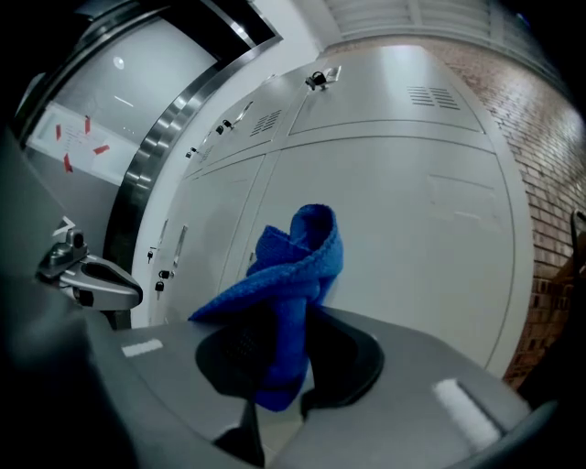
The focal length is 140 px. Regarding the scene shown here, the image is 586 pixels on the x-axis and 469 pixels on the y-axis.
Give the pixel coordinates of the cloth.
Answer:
(296, 269)

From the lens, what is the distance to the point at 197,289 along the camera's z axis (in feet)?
0.661

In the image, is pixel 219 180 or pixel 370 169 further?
pixel 219 180

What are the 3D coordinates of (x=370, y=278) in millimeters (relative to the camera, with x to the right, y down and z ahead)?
(57, 33, 93)

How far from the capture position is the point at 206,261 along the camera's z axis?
0.671 ft

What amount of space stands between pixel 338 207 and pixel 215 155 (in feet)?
1.308

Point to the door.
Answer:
(430, 230)

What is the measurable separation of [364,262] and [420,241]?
4.5 centimetres

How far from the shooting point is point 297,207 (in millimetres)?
142

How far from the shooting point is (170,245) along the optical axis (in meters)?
0.342

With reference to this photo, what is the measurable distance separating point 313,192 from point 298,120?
0.156 metres

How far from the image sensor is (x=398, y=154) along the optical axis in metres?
0.102

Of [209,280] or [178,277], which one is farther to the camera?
[178,277]

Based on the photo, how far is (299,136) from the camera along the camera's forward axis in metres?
0.174

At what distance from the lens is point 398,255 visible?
87 millimetres

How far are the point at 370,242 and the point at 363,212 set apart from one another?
0.025 metres

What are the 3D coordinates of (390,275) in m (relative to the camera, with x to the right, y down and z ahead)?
(0.070, 0.030, 0.086)

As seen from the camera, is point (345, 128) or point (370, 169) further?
point (345, 128)

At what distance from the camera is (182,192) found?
1.379 feet
